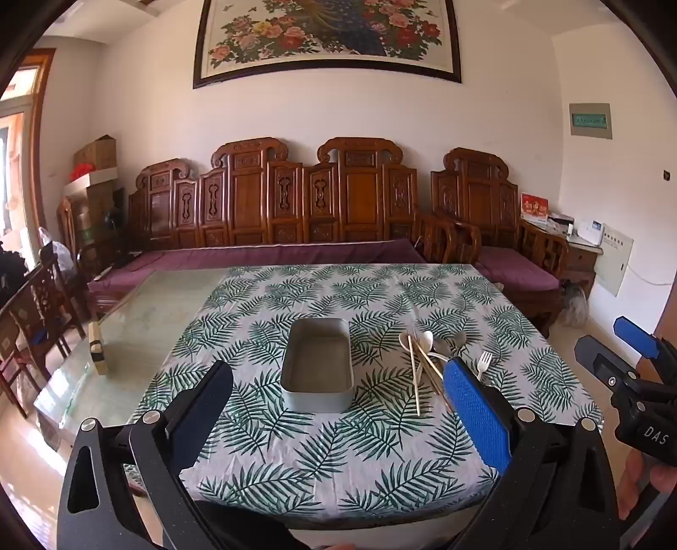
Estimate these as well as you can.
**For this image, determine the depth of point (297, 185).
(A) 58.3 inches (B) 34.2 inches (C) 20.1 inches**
(A) 58.3 inches

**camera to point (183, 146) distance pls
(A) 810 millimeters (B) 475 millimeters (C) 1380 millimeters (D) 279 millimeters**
(C) 1380 millimeters

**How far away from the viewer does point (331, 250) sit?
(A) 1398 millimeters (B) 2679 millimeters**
(A) 1398 millimeters

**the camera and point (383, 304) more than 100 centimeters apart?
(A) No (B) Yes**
(A) No

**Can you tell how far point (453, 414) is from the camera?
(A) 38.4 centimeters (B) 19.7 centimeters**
(A) 38.4 centimeters

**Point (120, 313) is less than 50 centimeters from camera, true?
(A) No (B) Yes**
(A) No

